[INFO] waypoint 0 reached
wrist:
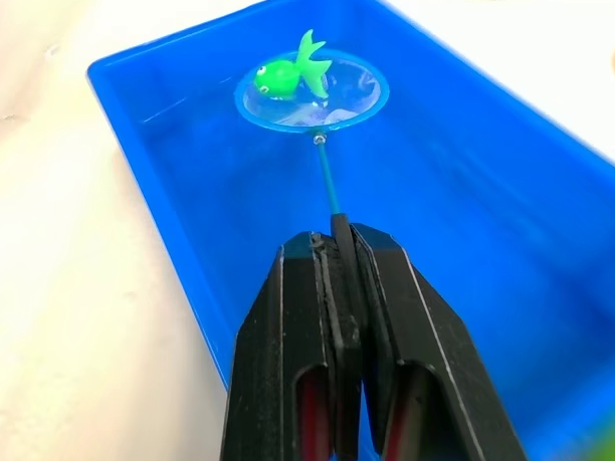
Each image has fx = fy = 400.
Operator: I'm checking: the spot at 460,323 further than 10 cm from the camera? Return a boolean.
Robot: false
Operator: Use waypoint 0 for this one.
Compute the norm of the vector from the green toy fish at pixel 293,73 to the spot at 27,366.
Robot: around 20.4 cm
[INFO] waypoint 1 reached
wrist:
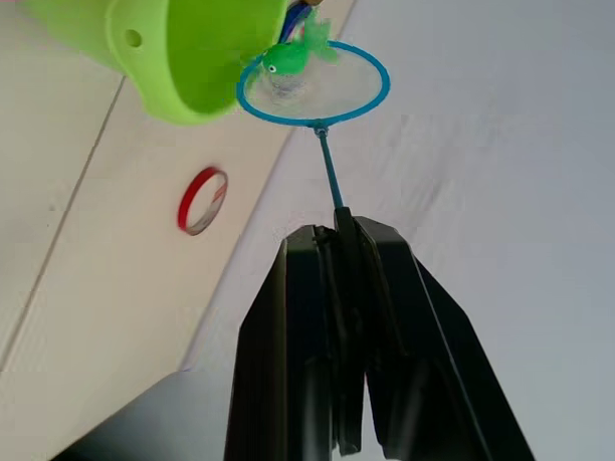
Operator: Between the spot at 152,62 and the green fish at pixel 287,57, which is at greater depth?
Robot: the green fish at pixel 287,57
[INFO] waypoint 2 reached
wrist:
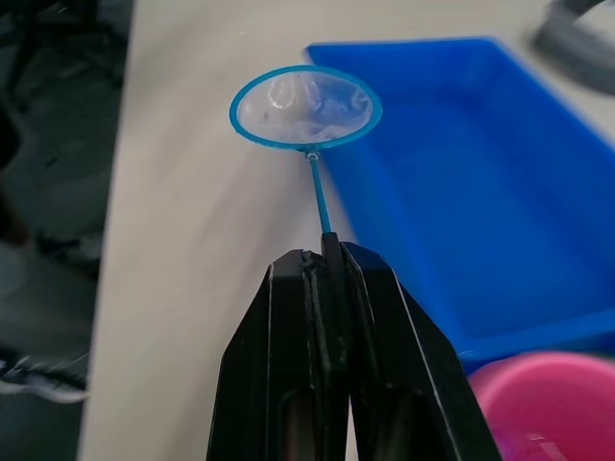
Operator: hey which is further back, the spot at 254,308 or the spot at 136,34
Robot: the spot at 136,34
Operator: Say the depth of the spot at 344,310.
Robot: around 7.0 cm
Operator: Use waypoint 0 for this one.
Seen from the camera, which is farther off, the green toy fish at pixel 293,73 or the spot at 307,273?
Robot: the green toy fish at pixel 293,73
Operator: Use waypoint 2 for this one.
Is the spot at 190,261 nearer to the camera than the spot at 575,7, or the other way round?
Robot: the spot at 190,261
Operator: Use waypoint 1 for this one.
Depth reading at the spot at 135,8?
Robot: around 14.5 cm
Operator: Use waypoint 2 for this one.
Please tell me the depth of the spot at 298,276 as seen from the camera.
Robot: around 7.3 cm
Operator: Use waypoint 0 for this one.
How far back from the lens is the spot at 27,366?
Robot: around 20.1 cm
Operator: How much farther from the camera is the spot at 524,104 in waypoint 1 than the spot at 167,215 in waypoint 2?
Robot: 29.4 cm
